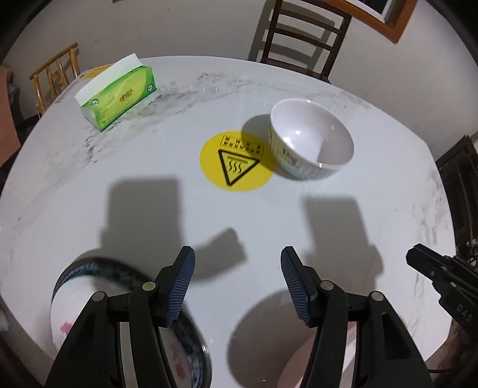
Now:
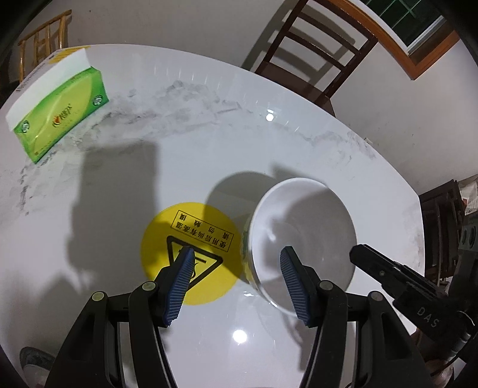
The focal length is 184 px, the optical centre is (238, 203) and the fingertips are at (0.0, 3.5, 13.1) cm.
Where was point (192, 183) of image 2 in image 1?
[230, 122]
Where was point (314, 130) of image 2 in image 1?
[310, 91]
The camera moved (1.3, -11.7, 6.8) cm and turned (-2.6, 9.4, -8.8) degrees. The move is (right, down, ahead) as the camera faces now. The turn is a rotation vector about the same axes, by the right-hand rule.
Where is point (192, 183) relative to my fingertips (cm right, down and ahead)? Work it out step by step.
In image 1: (230, 122)
Lens distortion: too large to triangulate
Depth by eye ≈ 18.1 cm
Right of the camera = (x - centre x) · depth / focal length = (192 - 238) · 18.1 / 184 = -4.5 cm
Down from the camera = (y - centre y) · depth / focal length = (183 - 203) · 18.1 / 184 = -2.0 cm
From the fingertips = (right, down, depth) - fingertips = (-4.5, -2.0, 18.1) - (0.0, 3.5, 13.1) = (-4.5, -5.5, 5.0) cm
Between the fingers? no
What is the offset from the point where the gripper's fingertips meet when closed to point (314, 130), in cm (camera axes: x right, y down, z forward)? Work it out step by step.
In image 1: (310, 91)
Lens distortion: too large to triangulate
Depth by eye ≈ 27.7 cm
Right of the camera ≈ 13.0 cm
Down from the camera ≈ -12.4 cm
From the fingertips = (right, down, depth) - fingertips = (13.0, -12.4, 27.7) - (0.0, 3.5, 13.1) = (13.0, -15.9, 14.6) cm
Between the fingers? no
